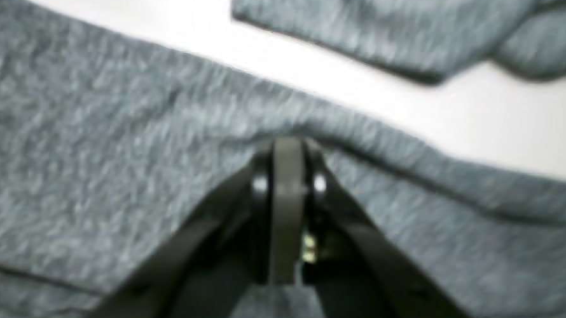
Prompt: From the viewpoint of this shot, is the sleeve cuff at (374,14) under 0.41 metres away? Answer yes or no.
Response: yes

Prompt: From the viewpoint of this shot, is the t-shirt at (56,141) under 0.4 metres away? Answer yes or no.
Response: yes

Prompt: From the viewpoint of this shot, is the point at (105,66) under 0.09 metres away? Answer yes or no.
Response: no

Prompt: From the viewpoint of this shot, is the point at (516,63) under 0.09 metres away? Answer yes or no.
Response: no

